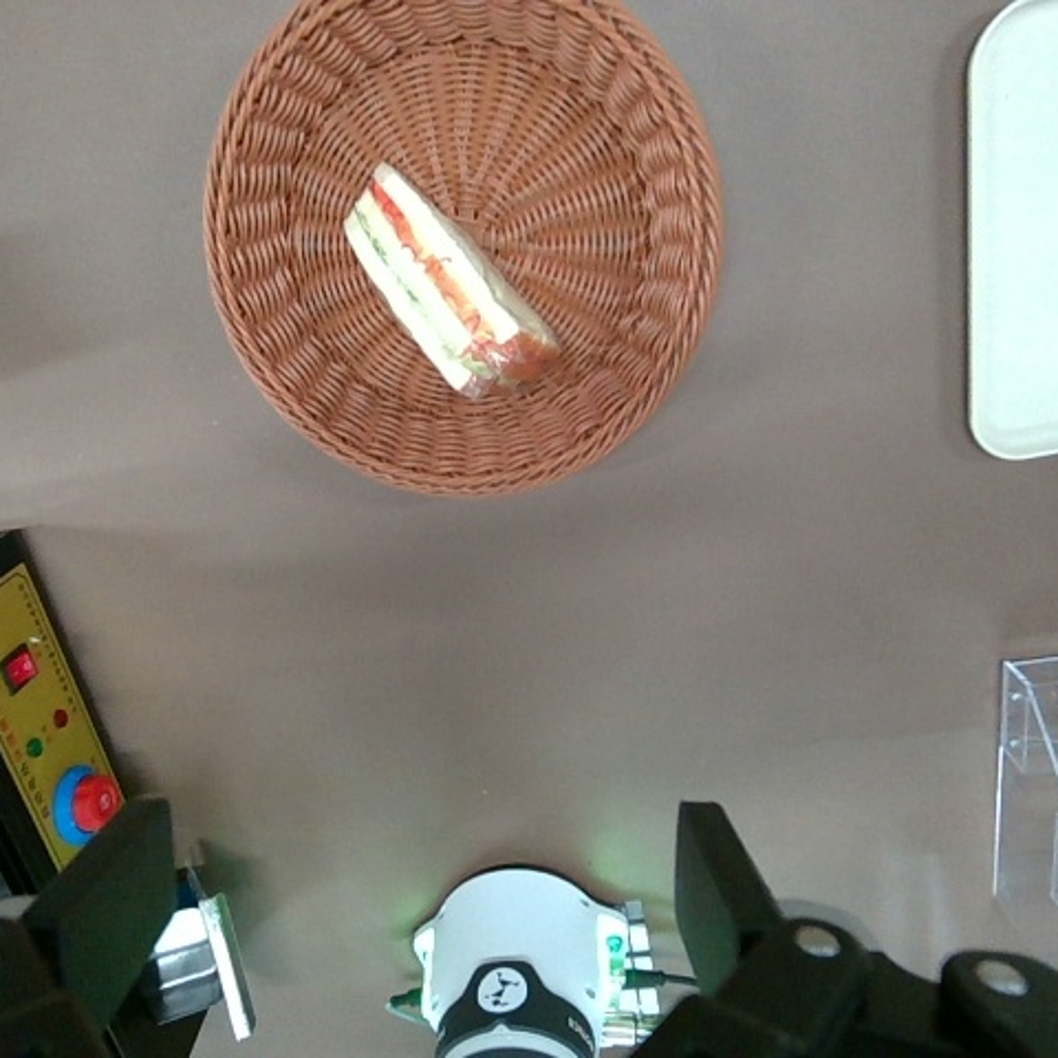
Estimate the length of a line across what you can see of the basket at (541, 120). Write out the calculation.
Real size ≈ 29.2 cm
Opposite edges: (208, 247), (719, 247)
Size in the image = 719 - 208 = 511 px
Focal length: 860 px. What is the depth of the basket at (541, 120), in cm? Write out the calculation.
Depth = focal length * real size / size in the image = 860 * 29.2 / 511 = 49.1 cm
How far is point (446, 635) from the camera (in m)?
0.644
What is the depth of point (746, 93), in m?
0.490
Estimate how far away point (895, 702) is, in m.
0.640
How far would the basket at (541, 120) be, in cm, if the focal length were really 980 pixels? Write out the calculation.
Depth = focal length * real size / size in the image = 980 * 29.2 / 511 = 56.0 cm
